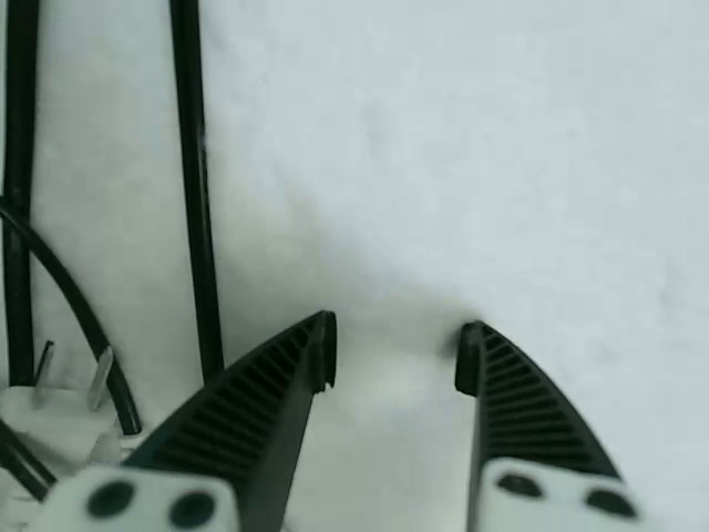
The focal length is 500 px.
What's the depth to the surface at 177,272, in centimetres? I'd say 14.0 centimetres.
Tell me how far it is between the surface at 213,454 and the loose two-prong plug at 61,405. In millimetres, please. It comes to 81 millimetres.
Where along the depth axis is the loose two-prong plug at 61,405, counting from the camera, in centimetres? The camera is 13.9 centimetres from the loose two-prong plug at 61,405.
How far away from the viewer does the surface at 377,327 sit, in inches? I'd estimate 5.9 inches.
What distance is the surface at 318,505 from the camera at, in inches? Its depth is about 6.8 inches.
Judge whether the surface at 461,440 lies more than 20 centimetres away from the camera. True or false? False.
